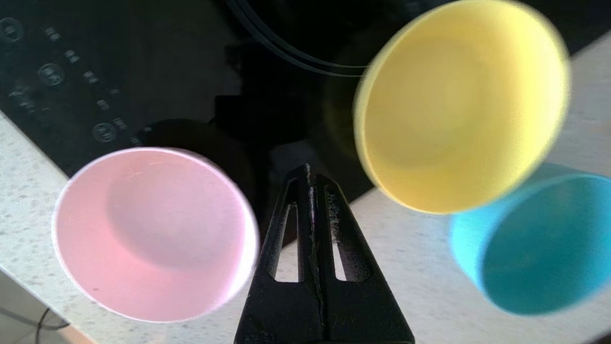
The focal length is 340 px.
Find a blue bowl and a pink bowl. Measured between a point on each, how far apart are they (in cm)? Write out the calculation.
Blue bowl: at (537, 248), depth ~ 27.9 cm
Pink bowl: at (155, 235), depth ~ 26.2 cm
Gap across the image ~ 31.0 cm
Depth gap = 27.9 - 26.2 = 1.7 cm
Straight-line distance = sqrt(gap across the image**2 + depth gap**2) = sqrt(31.0**2 + 1.7**2) = 31.0 cm
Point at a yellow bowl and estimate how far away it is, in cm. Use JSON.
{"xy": [460, 102], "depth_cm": 22.6}
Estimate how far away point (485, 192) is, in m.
0.21
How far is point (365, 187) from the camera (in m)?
0.26
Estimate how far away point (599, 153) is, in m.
0.27
